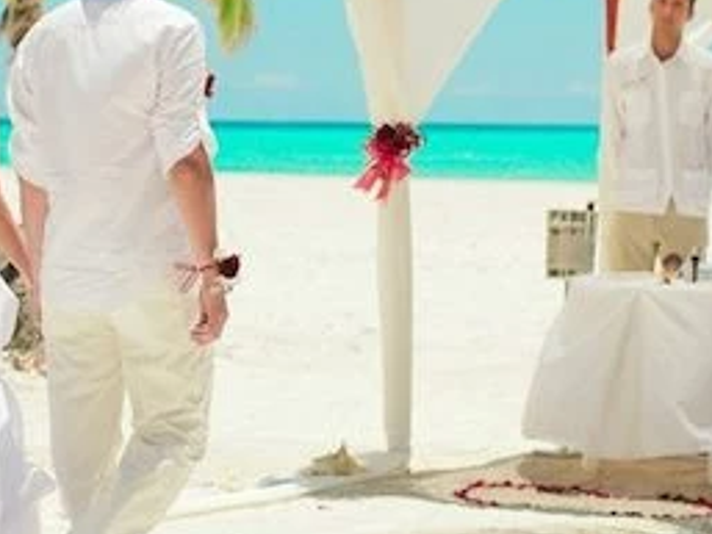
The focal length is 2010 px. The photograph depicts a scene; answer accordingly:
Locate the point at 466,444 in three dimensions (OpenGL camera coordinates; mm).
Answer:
(552, -884, -10099)

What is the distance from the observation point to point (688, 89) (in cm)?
914

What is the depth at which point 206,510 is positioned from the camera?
776 cm

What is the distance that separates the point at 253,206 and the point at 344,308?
613 inches

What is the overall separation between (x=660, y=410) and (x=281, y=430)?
272 cm

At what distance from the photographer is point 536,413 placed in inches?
335

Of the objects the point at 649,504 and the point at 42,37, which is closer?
the point at 42,37

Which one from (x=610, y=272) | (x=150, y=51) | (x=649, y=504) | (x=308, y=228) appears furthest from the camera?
(x=308, y=228)

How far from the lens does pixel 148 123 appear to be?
15.7 feet

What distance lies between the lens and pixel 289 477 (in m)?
8.63

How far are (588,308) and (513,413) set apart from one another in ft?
9.45

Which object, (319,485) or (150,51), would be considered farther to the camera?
(319,485)

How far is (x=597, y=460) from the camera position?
28.5 ft

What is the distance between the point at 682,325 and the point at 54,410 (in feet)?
12.3

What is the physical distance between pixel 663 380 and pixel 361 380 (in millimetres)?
4248

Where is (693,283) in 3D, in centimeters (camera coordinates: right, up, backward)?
(140, -7, -841)

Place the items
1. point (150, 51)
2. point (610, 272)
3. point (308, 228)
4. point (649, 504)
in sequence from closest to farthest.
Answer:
1. point (150, 51)
2. point (649, 504)
3. point (610, 272)
4. point (308, 228)

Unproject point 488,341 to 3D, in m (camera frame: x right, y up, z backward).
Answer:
(0.94, -0.53, -14.29)

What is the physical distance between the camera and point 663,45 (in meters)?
9.16

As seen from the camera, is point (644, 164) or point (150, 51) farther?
point (644, 164)

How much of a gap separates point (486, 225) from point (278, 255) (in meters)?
6.54

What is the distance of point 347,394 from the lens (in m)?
11.7

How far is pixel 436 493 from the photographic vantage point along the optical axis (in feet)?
27.6
